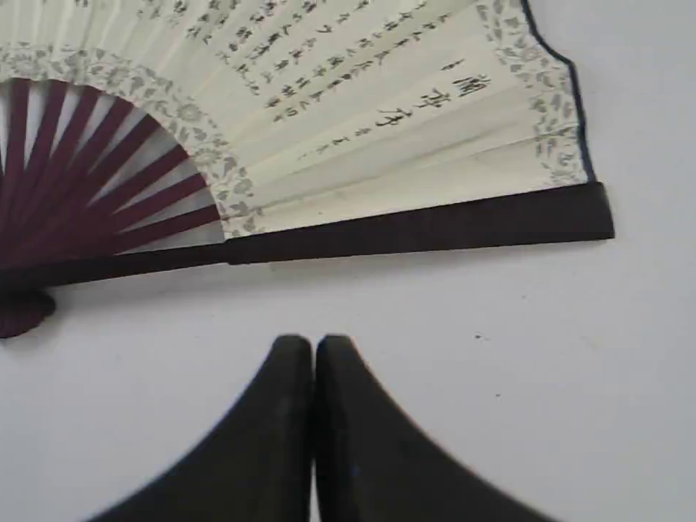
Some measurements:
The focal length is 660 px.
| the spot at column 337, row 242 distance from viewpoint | 321 mm |
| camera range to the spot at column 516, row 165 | 344 mm |
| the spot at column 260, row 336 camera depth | 329 mm |
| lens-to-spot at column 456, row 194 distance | 337 mm |
